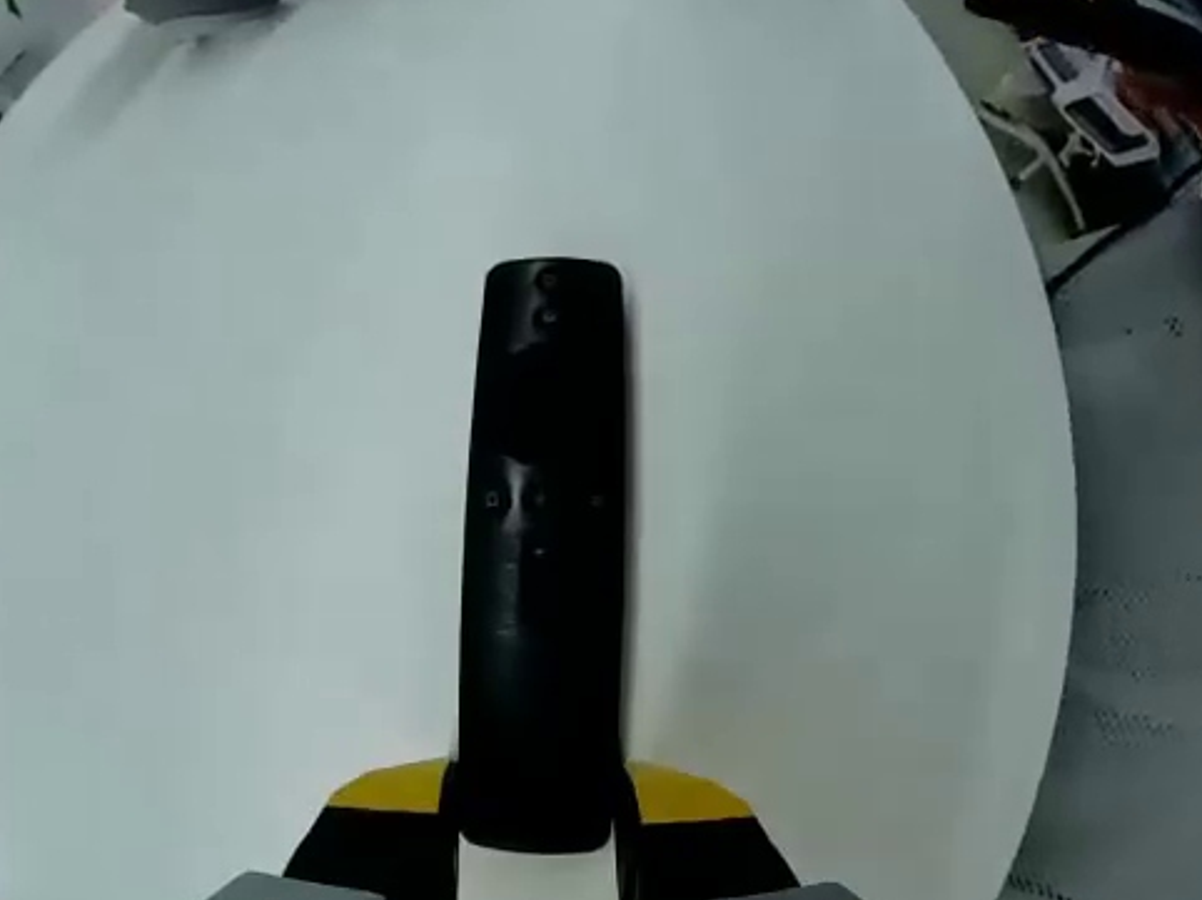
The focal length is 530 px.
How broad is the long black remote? 0.037 m
